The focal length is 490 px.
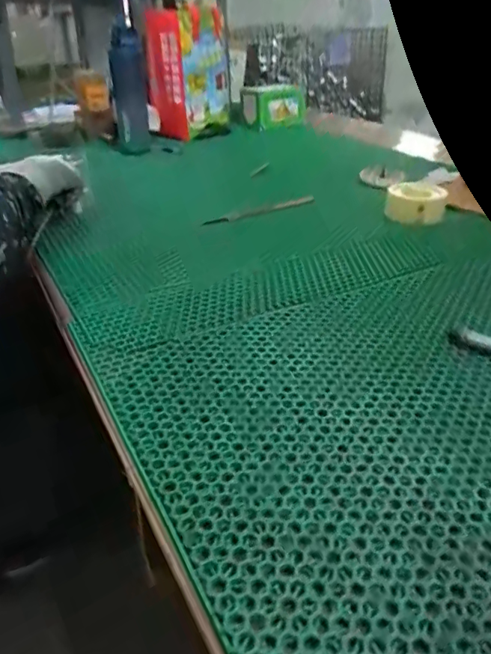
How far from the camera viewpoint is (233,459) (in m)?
0.38

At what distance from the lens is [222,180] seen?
1.45 metres

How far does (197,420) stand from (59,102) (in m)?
1.38

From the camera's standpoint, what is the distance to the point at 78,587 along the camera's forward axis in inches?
27.58

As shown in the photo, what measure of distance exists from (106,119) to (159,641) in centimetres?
116.5

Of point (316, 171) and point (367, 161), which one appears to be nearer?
point (367, 161)

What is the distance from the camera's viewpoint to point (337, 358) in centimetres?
49.4

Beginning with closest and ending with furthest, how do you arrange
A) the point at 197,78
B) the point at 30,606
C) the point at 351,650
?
the point at 351,650 < the point at 30,606 < the point at 197,78

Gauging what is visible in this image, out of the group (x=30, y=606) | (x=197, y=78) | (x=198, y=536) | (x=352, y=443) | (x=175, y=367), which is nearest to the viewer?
(x=198, y=536)

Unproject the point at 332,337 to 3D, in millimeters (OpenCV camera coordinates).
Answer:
(93, 12, 525)

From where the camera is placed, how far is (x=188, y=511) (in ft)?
1.12

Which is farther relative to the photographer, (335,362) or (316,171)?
(316,171)

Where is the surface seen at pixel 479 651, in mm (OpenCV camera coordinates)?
(127, 177, 267)

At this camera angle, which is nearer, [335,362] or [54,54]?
[335,362]

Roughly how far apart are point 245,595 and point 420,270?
499mm

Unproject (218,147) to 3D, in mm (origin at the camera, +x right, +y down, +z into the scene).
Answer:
(-77, -522, 1428)

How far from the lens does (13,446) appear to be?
87.5cm

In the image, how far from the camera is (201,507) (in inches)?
13.57

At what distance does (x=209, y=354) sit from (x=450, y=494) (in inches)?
9.96

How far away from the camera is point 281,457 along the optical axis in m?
0.38

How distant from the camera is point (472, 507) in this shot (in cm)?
34.3

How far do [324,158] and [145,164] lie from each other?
62.5 cm
